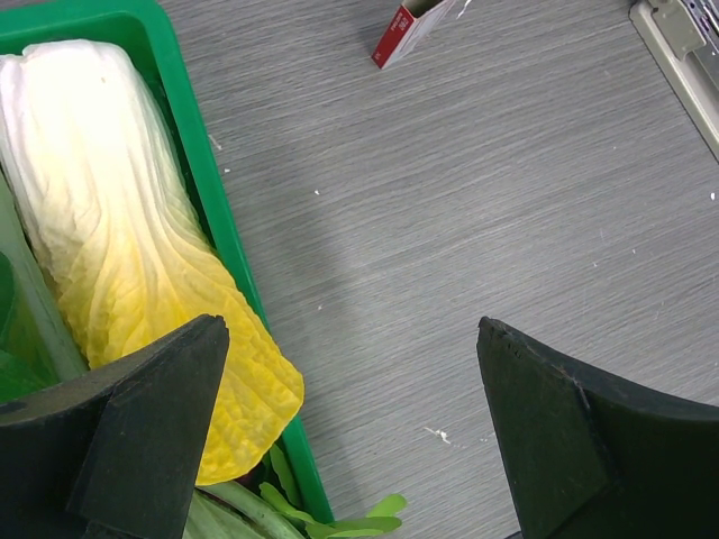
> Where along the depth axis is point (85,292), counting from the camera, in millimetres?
173 millimetres.
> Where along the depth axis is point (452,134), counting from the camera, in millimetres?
292 millimetres.
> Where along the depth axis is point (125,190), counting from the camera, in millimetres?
186 millimetres.
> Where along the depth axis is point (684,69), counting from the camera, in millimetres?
312 millimetres.
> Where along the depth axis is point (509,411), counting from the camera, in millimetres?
119 millimetres.
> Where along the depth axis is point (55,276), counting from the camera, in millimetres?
180 millimetres.
